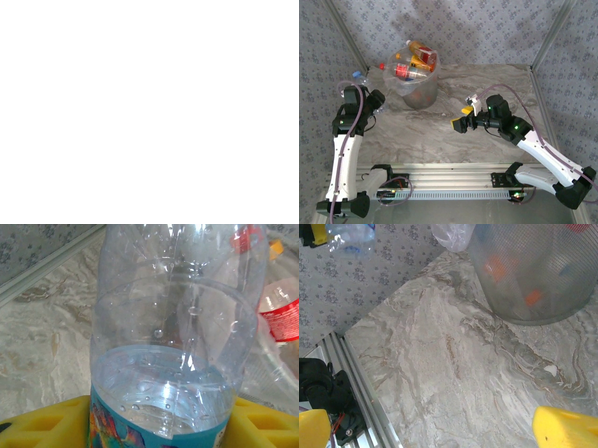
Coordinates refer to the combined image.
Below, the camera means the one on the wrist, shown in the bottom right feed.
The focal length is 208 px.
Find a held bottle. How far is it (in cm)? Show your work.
Location: (351, 231)
Edge pixels: (327, 232), (375, 232)
Span in the image = 375 - 327 = 48 px
True span ≈ 7.3 cm
Distance = focal length × true span / span in the image = 208 × 7.3 / 48 = 31.6 cm
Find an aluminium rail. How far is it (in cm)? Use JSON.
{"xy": [359, 381], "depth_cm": 53.0}
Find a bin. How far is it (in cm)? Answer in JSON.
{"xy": [534, 271], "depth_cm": 30.7}
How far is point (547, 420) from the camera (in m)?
0.083
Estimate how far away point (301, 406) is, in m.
0.558
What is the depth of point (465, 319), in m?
0.501
